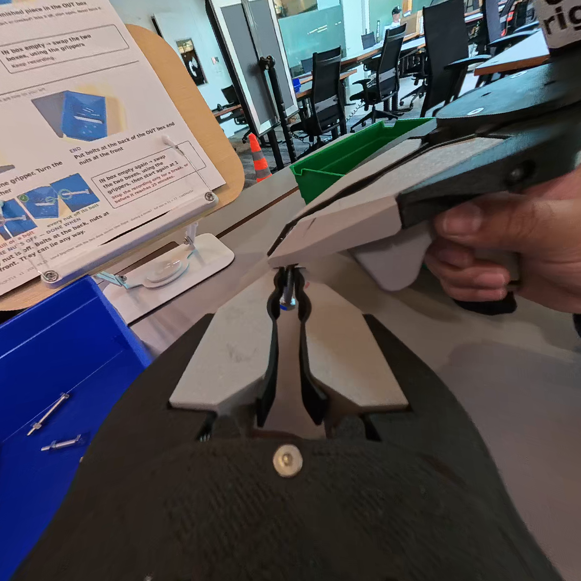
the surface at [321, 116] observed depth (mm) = 2675
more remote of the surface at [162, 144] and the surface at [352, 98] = surface at [352, 98]
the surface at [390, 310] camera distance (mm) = 261
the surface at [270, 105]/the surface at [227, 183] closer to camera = surface at [227, 183]
